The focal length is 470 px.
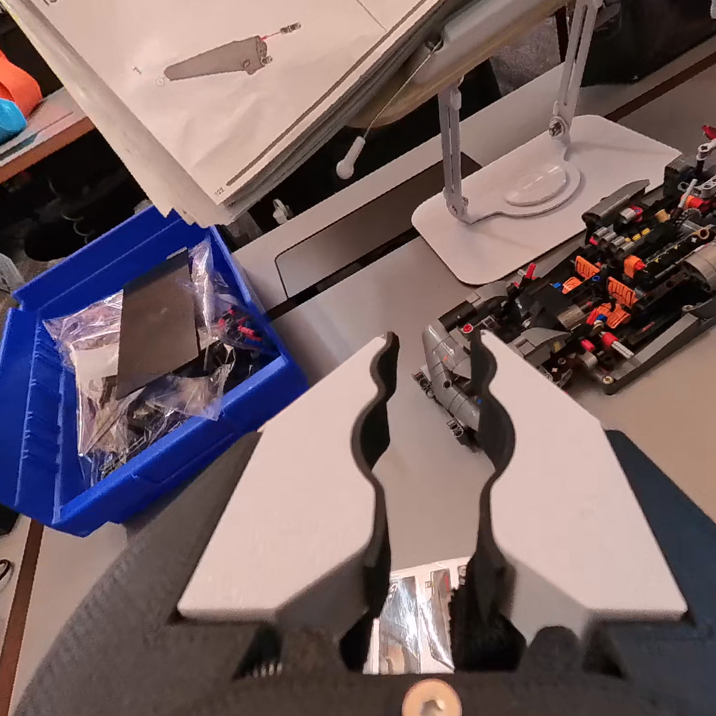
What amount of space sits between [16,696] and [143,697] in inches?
15.87

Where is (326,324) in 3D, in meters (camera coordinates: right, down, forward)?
(-0.023, -0.029, 0.461)

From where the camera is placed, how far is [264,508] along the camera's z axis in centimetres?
7.9

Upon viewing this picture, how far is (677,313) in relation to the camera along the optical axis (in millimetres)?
282

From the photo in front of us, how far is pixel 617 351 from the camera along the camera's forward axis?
0.889 feet

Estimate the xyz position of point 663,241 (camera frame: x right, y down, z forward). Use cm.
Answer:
(21.1, -7.9, 29.7)

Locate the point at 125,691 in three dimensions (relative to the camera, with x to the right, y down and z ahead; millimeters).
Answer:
(-26, 39, 57)

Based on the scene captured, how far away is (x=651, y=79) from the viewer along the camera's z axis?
1.572 ft

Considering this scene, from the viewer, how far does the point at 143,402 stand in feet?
1.32

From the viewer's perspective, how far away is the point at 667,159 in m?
0.39

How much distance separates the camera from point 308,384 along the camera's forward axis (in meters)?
0.40

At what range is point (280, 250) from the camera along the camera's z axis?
0.59 meters

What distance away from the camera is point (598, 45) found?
491mm
